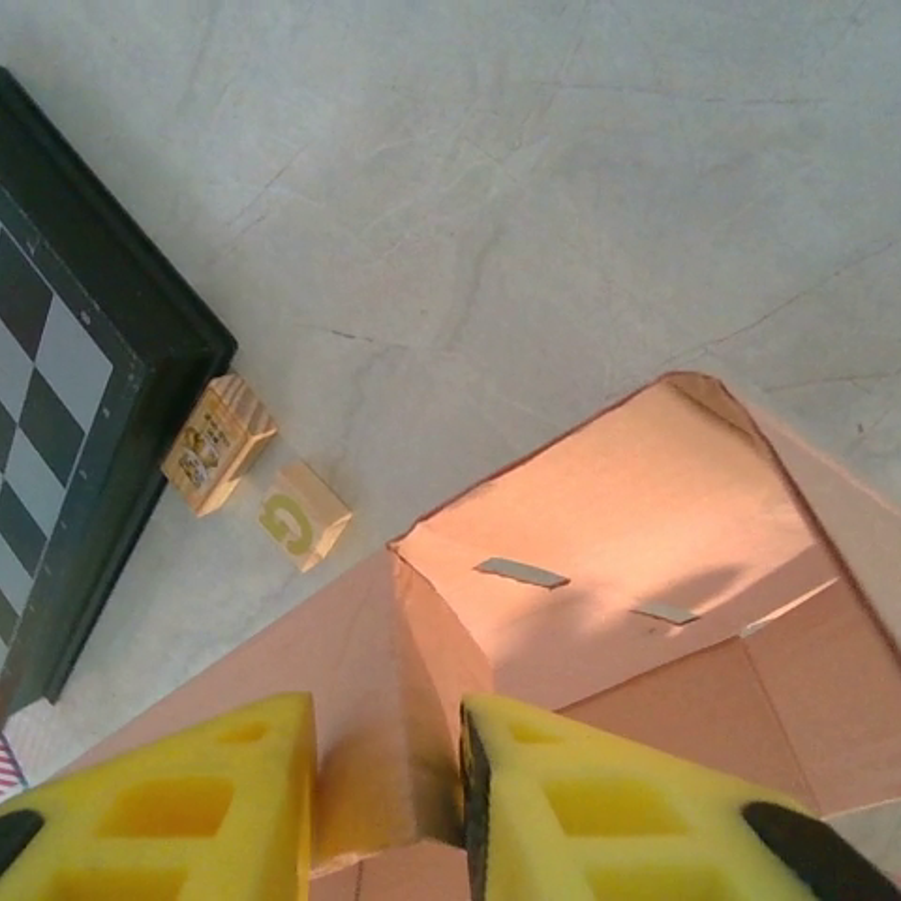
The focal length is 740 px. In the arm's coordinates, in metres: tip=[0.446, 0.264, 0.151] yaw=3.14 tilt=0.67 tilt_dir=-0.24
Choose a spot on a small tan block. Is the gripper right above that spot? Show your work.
Small tan block: pixel (305, 517)
Where the gripper would land: (386, 731)
Offset right in the picture ~ -0.129 m
Offset up in the picture ~ -0.043 m, after correcting for the viewing angle (in raw pixels, the point is above the landing spot)
Picture right, in the arm's axes = (cos(yaw), sin(yaw)) = (cos(3.14), sin(3.14)) = (-1.000, 0.002)
Picture up, in the arm's axes = (-sin(yaw), cos(yaw)) = (-0.002, -1.000)
Move = offset right * picture right + offset up * picture up = -0.129 * (-1.000, 0.002) + (-0.043) * (-0.002, -1.000) = (0.129, 0.043) m
Goal = tip + move = (0.446, 0.264) + (0.129, 0.043) = (0.575, 0.307) m
Length of the move = sqrt(0.129**2 + 0.043**2) = 0.136 m
Lined up (within 0.02 m)? 0.136 >= 0.02, so no
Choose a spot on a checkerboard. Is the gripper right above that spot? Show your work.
Checkerboard: pixel (27, 421)
Where the gripper would land: (386, 731)
Offset right in the picture ~ -0.268 m
Offset up in the picture ~ -0.021 m, after correcting for the viewing angle (in raw pixels, the point is above the landing spot)
Picture right, in the arm's axes = (cos(yaw), sin(yaw)) = (cos(3.14), sin(3.14)) = (-1.000, 0.002)
Picture up, in the arm's axes = (-sin(yaw), cos(yaw)) = (-0.002, -1.000)
Move = offset right * picture right + offset up * picture up = -0.268 * (-1.000, 0.002) + (-0.021) * (-0.002, -1.000) = (0.268, 0.020) m
Goal = tip + move = (0.446, 0.264) + (0.268, 0.020) = (0.714, 0.284) m
Length of the move = sqrt(0.268**2 + 0.020**2) = 0.269 m
Lined up (within 0.02 m)? 0.269 >= 0.02, so no
